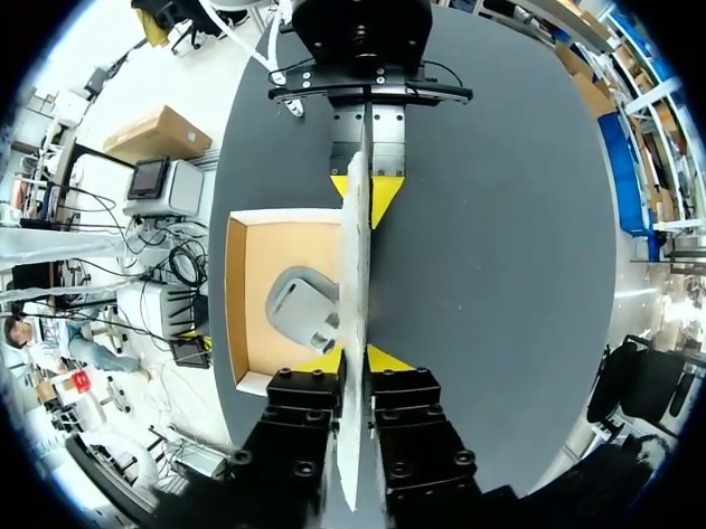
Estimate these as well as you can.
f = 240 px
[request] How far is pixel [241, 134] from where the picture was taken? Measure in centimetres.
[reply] 25.9 cm
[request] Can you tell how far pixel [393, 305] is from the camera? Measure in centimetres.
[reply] 25.4 cm
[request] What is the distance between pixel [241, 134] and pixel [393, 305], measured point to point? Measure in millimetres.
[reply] 296 mm
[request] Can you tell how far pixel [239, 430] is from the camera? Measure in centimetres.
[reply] 26.7 cm
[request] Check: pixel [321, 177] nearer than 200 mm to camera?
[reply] nope
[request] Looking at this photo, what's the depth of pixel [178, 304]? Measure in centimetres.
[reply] 84.4 cm
